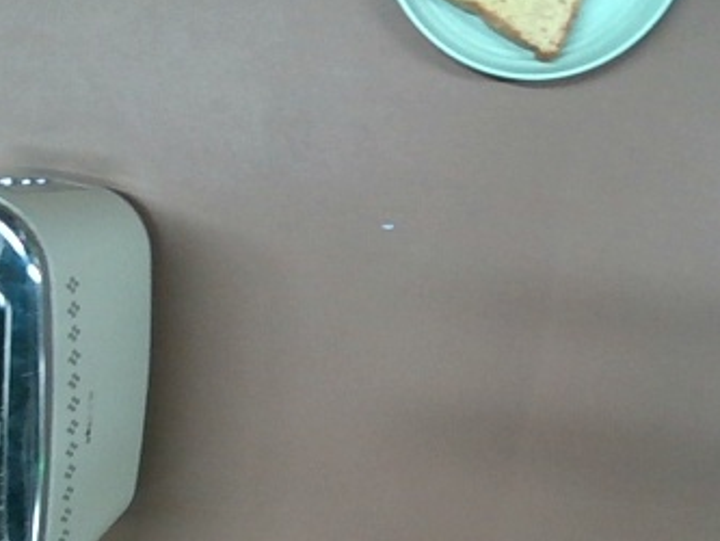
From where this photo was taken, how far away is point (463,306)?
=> Looks like 0.581 metres.
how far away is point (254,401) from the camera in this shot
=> The camera is 0.602 metres from point (254,401).
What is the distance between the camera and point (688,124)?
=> It's about 0.556 metres away.
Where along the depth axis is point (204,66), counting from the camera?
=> The depth is 0.580 metres.
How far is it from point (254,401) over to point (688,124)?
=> It's about 0.354 metres.
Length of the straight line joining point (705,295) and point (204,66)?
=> They're about 0.375 metres apart.
